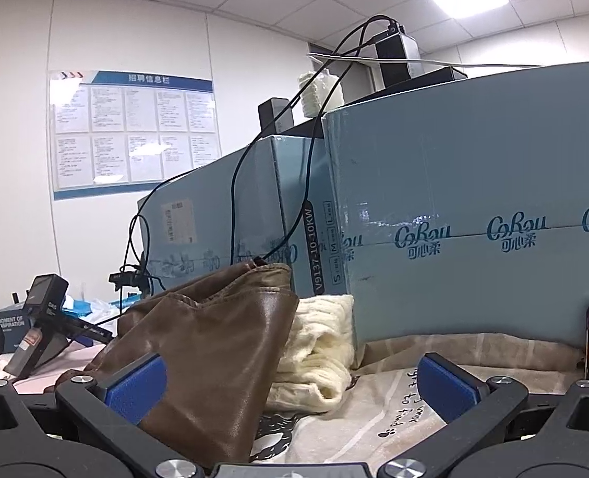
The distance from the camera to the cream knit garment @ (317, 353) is 12.8 in.
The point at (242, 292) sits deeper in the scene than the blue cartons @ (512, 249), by 2.3 in.
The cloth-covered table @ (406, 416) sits 10.3 in from the camera.
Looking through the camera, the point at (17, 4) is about 63.5 in away.
